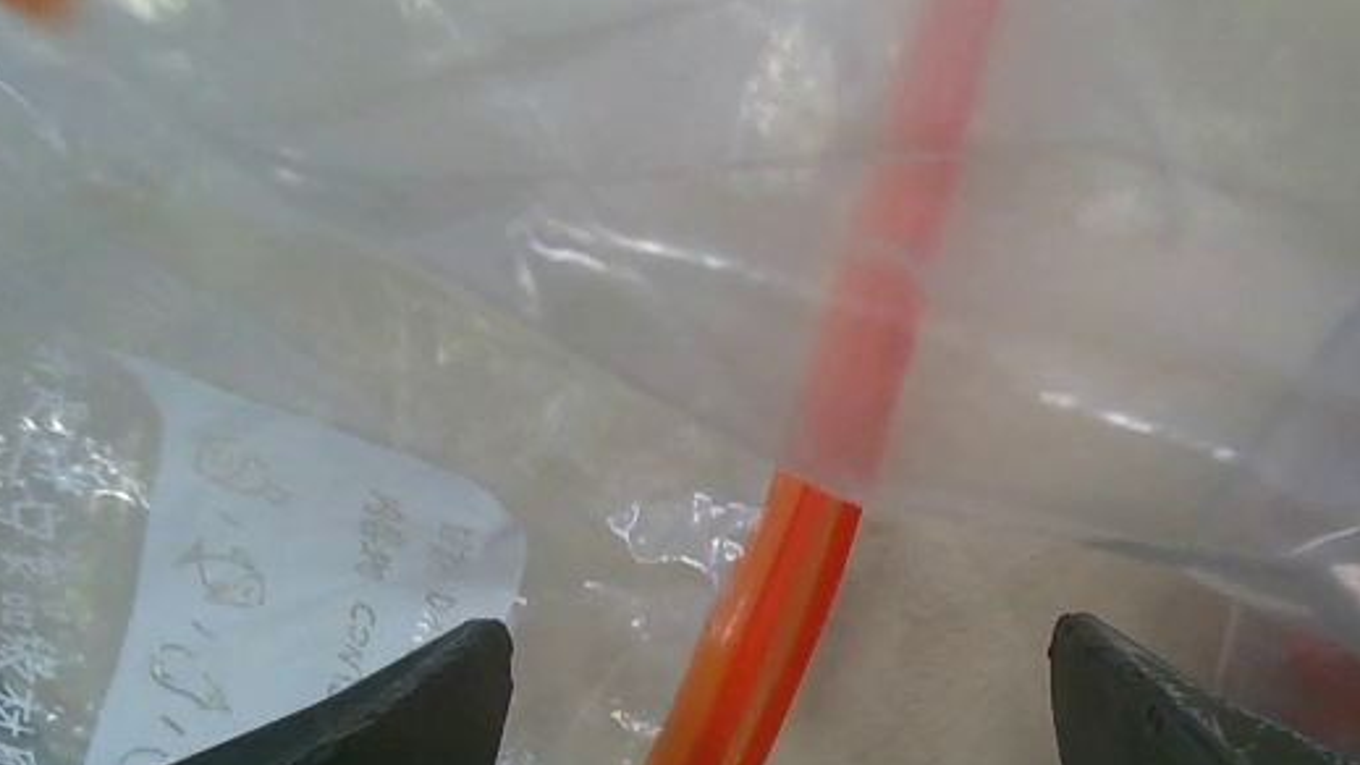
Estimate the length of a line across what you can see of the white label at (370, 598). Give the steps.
Actual span ≈ 5.4 cm
Opposite edges: (139, 579), (508, 610)
Span in the image = sqrt((508 - 139)^2 + (610 - 579)^2) = 370 px
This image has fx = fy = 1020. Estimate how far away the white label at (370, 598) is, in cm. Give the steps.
Depth = focal length * actual span / span in the image = 1020 * 5.4 / 370 = 14.9 cm
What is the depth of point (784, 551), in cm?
18.1
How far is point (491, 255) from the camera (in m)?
0.202
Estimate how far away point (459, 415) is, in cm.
20.2
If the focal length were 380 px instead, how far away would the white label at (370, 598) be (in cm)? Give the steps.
Depth = focal length * actual span / span in the image = 380 * 5.4 / 370 = 5.5 cm
